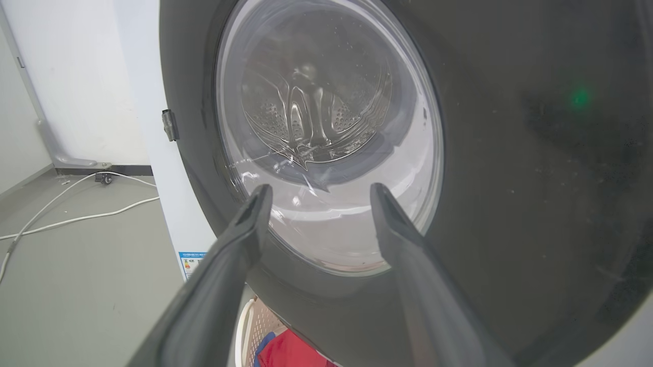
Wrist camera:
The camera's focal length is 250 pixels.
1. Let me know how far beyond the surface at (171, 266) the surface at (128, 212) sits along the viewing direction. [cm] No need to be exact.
18 cm
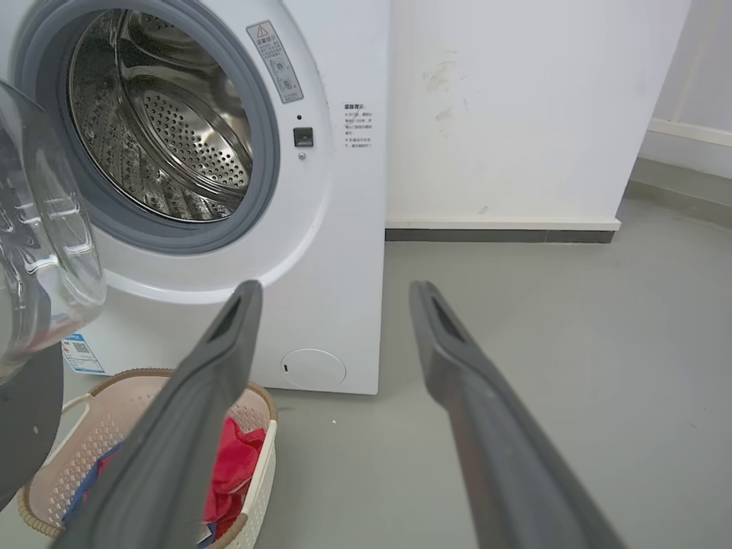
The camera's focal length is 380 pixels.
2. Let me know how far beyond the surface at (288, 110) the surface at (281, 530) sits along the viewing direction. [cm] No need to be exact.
11 cm
